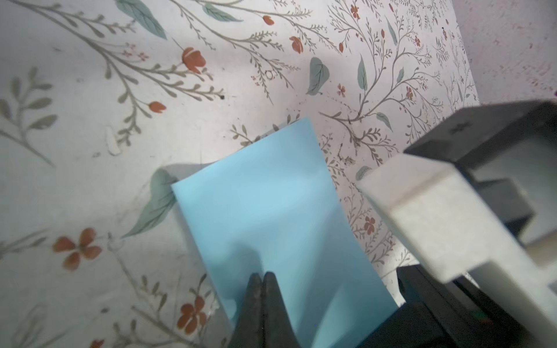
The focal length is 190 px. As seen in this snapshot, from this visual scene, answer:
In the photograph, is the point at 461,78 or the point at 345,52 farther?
the point at 461,78

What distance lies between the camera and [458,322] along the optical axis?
0.272 feet

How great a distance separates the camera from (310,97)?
0.452 feet

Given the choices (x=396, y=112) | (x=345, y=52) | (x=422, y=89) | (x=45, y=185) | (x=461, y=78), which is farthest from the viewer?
(x=461, y=78)

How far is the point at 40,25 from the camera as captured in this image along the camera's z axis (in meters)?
0.071

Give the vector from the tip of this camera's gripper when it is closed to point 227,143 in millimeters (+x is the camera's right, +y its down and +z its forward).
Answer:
(-17, -65, 7)

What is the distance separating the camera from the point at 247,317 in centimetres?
6.7

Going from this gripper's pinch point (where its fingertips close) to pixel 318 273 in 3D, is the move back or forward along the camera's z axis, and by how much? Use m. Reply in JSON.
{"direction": "forward", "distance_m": 0.026}

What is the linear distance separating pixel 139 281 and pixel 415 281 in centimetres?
13.7

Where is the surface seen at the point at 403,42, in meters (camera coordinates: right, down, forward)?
(0.170, -0.145, 0.232)

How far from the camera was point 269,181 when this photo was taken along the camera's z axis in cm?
11.0

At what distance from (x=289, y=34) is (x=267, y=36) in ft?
0.067

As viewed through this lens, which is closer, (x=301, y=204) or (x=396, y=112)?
(x=301, y=204)

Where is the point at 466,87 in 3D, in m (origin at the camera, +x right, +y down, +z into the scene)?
(0.362, -0.140, 0.343)

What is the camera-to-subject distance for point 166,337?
0.255ft

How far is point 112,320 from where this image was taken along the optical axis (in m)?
0.070

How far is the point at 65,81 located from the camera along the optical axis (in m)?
0.072

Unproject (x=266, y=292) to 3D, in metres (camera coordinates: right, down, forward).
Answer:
(0.002, 0.045, 0.079)

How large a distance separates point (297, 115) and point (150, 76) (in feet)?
0.277

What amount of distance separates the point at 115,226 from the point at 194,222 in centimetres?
2.9

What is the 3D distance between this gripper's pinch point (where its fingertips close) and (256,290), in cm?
1.5

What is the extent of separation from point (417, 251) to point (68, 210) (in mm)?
114

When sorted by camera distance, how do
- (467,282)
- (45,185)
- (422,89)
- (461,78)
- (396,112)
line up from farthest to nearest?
(461,78) > (422,89) > (396,112) > (467,282) > (45,185)

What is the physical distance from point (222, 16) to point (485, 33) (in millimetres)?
564

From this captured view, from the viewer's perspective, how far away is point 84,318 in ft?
0.219

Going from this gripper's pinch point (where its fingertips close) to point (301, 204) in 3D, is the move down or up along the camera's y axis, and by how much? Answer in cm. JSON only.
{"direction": "up", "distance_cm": 3.2}

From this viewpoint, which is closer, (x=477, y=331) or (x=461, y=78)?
(x=477, y=331)
